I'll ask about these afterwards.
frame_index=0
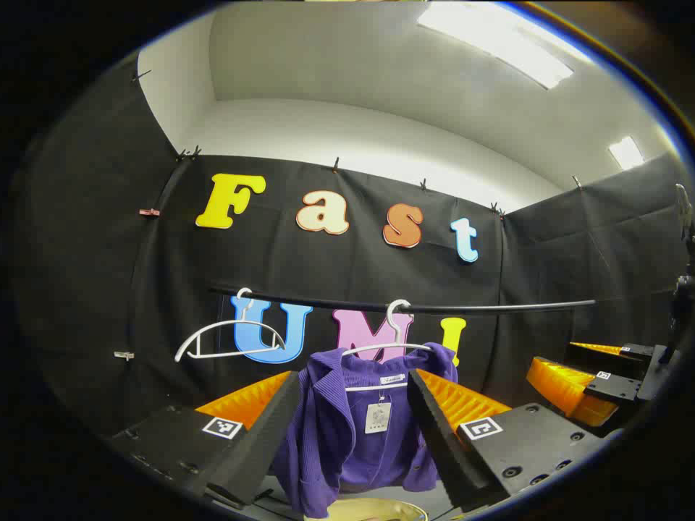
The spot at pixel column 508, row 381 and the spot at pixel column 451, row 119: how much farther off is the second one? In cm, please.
Close to 90.4 cm.
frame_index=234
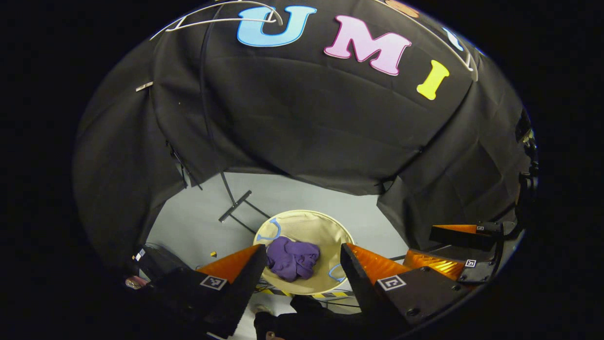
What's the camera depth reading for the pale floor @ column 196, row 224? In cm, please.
Around 82.1 cm.
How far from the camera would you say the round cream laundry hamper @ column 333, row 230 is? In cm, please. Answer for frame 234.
The camera is 57.9 cm from the round cream laundry hamper @ column 333, row 230.
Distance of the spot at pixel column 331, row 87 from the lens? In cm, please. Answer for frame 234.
The spot at pixel column 331, row 87 sits about 58.6 cm away.
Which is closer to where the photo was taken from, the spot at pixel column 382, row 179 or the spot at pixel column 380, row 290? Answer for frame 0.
Going with the spot at pixel column 380, row 290.
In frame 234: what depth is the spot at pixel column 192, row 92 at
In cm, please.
It's 54.7 cm away.
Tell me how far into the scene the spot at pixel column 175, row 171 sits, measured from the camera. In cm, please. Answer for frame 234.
Approximately 91.4 cm.
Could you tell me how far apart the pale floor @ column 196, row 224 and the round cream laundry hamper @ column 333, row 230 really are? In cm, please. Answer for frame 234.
Around 89.0 cm.
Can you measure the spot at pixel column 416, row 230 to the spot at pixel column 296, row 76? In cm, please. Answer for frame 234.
That's roughly 127.4 cm.
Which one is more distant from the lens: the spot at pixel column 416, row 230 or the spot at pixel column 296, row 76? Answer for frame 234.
The spot at pixel column 416, row 230 is the farther one.
